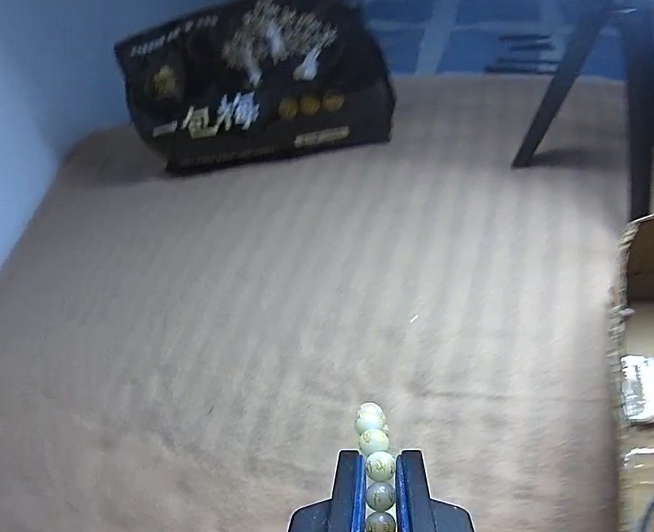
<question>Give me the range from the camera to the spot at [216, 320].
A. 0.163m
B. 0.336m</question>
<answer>B</answer>
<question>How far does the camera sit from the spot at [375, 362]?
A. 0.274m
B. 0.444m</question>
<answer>A</answer>
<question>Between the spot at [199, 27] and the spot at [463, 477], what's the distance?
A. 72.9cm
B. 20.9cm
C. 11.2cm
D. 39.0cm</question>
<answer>D</answer>
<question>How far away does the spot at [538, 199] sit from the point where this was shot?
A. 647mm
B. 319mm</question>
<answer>B</answer>
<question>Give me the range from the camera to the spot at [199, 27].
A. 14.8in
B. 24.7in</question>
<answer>A</answer>
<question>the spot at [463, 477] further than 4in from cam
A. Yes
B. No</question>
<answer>A</answer>
